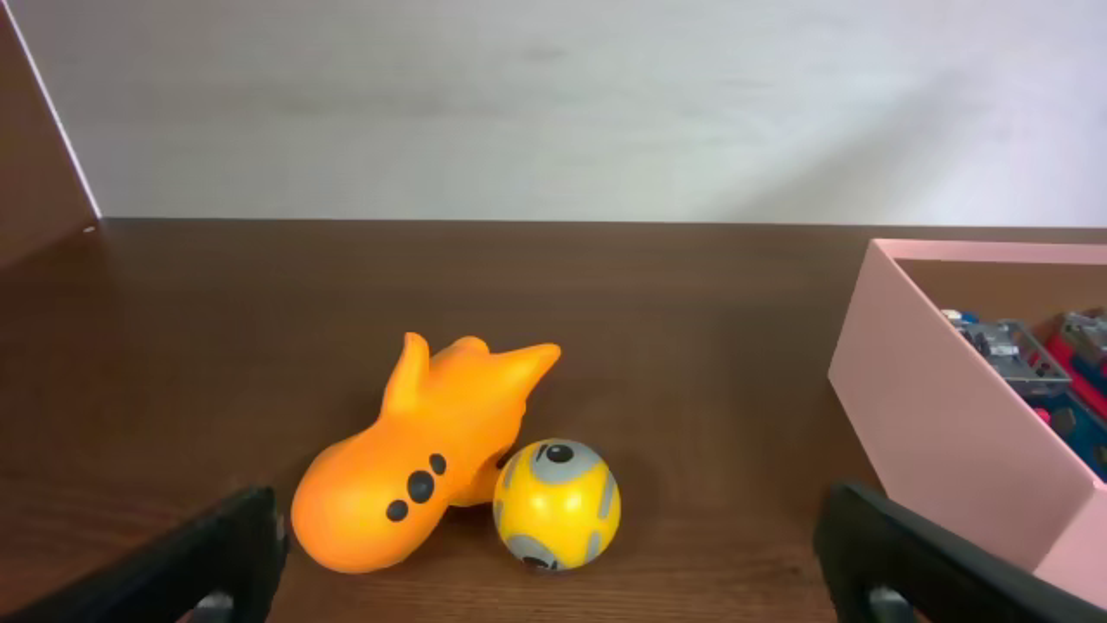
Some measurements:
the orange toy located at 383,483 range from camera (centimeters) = 23.5
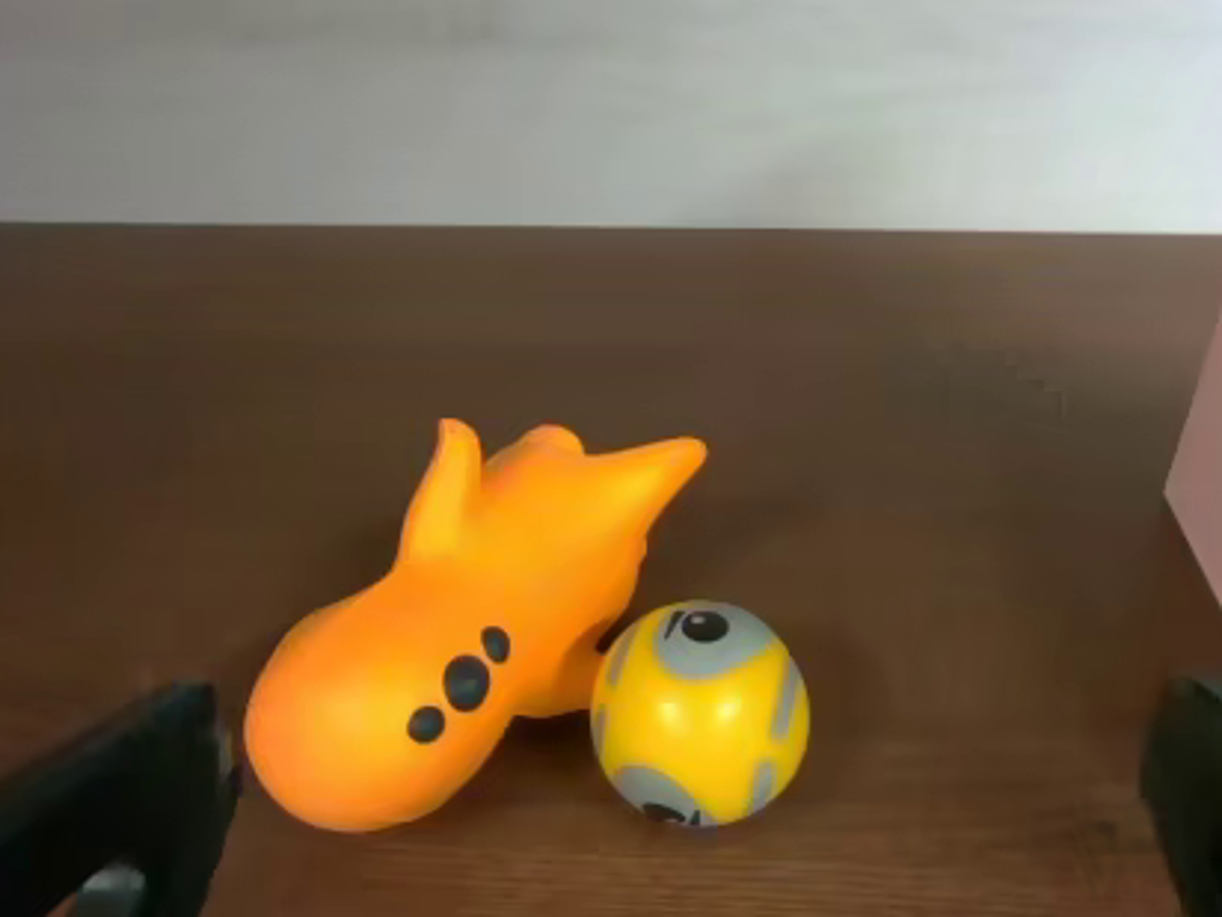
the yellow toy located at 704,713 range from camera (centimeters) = 23.9
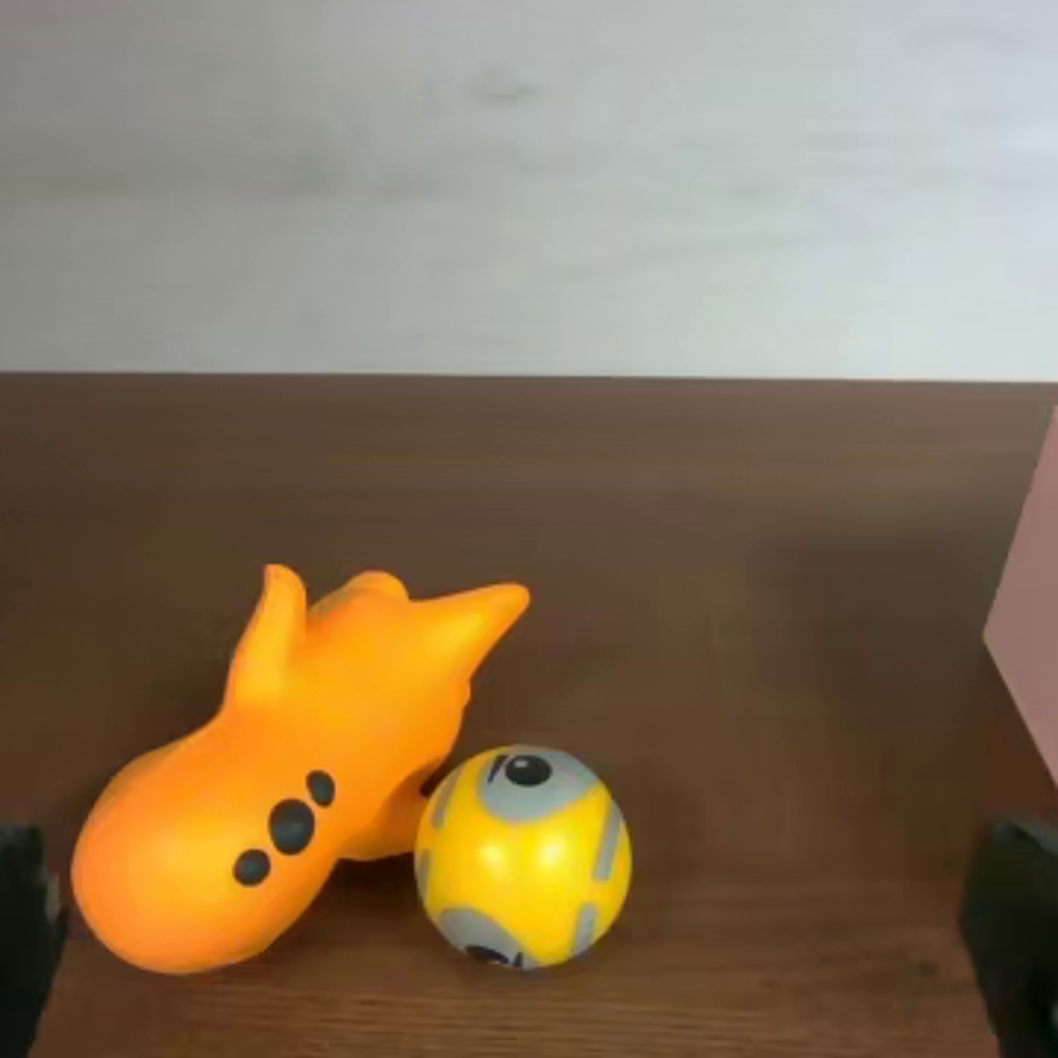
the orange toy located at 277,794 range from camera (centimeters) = 24.4
